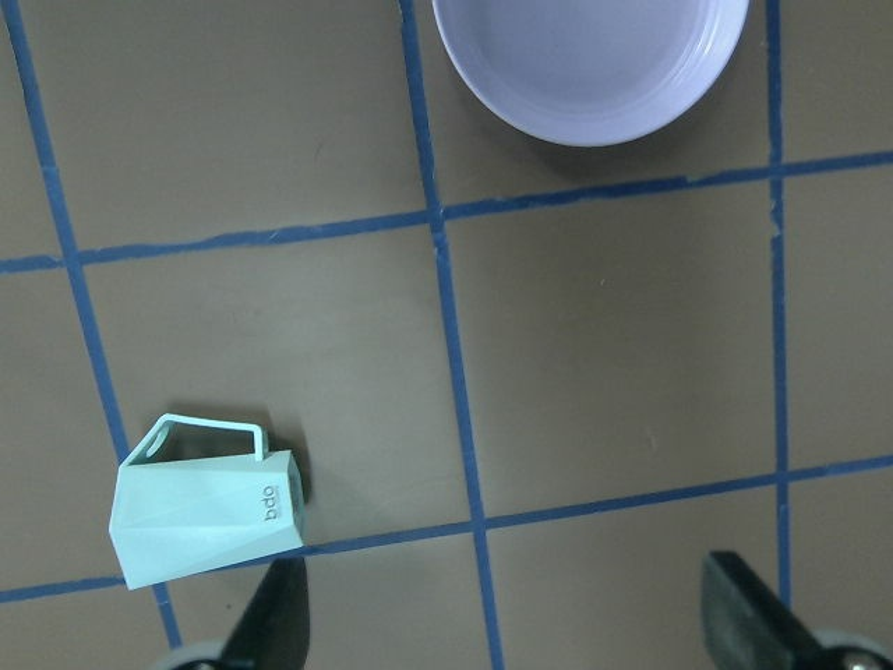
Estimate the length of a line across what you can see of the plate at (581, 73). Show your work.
Real size ≈ 15.5 cm
Edge pixels: (459, 73), (719, 73)
Size in the image = 719 − 459 = 260 px
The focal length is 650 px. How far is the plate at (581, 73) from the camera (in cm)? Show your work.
Distance from the camera = focal length × real size ÷ size in the image = 650 × 15.5 ÷ 260 = 38.8 cm
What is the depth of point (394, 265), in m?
0.408
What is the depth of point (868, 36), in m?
0.410
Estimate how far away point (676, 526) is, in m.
0.490
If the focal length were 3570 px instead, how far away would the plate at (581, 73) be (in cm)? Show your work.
Distance from the camera = focal length × real size ÷ size in the image = 3570 × 15.5 ÷ 260 = 212.8 cm
